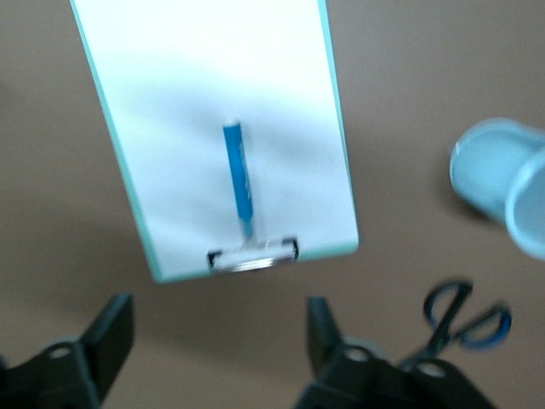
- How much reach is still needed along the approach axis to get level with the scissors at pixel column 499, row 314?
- Something like 23.3 cm.
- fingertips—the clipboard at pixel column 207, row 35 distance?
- Something like 26.0 cm.
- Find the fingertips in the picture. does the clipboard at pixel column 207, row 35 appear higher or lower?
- The clipboard at pixel column 207, row 35 is higher in the picture.
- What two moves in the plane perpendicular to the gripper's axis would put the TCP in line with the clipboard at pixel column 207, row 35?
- It's 2.4 cm to the left and 16.2 cm up in the gripper's frame.
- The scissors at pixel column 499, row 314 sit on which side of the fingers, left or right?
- My answer: right.
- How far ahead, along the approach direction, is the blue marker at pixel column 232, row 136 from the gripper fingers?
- 20.3 cm along the approach axis.
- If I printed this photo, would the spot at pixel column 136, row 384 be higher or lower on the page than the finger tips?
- In the photo, the spot at pixel column 136, row 384 appears lower than the finger tips.
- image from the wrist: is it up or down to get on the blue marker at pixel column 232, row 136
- Up, as the camera sees it.
